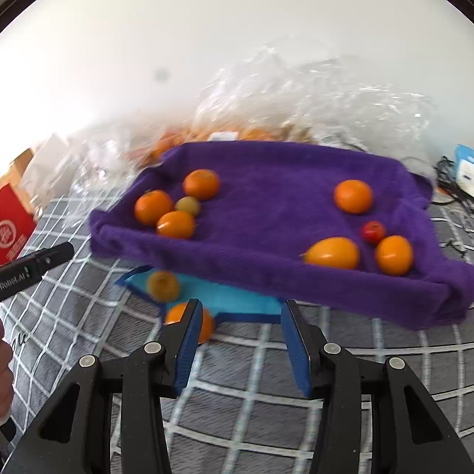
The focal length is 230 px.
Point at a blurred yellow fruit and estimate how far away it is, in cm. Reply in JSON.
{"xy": [163, 286], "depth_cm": 17.2}
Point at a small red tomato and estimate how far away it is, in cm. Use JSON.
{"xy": [373, 232], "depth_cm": 17.7}
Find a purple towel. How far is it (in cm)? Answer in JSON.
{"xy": [273, 226], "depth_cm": 21.8}
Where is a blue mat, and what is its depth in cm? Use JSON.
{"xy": [233, 297], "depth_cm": 17.6}
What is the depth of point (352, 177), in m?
0.258
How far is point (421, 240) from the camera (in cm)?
15.5
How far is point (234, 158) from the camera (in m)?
0.307
